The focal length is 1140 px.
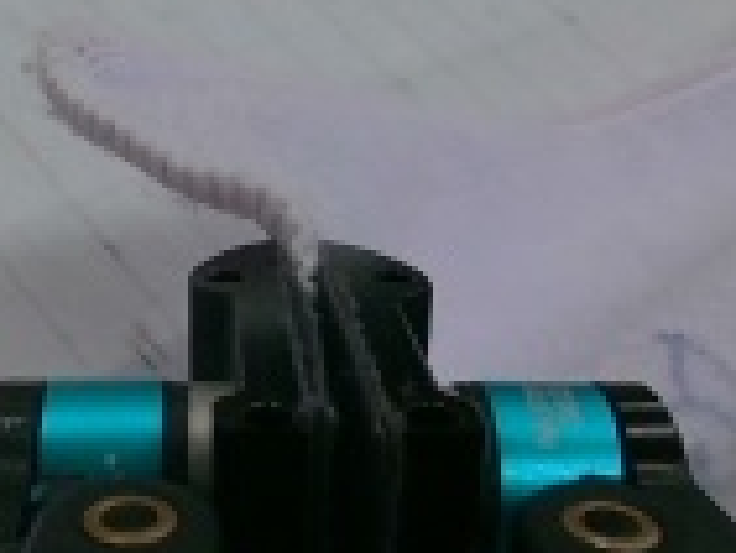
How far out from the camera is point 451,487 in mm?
80

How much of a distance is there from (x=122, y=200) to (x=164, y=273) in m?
0.018

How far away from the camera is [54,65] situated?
170 mm

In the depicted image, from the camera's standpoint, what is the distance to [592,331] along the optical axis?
176mm

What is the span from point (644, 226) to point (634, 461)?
0.116 metres

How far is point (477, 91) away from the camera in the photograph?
28.5 centimetres

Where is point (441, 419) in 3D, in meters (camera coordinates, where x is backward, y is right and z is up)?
(-0.081, 0.005, -0.010)

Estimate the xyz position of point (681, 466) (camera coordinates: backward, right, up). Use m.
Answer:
(-0.085, 0.022, -0.014)

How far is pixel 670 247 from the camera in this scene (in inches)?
7.68

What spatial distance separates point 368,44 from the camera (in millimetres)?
277

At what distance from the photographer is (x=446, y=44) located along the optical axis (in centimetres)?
29.3

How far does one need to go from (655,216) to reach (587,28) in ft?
0.486

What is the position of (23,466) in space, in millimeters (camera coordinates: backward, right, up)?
(-79, -25, -14)

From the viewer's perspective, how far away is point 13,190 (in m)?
0.196

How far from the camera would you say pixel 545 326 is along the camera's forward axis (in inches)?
6.81
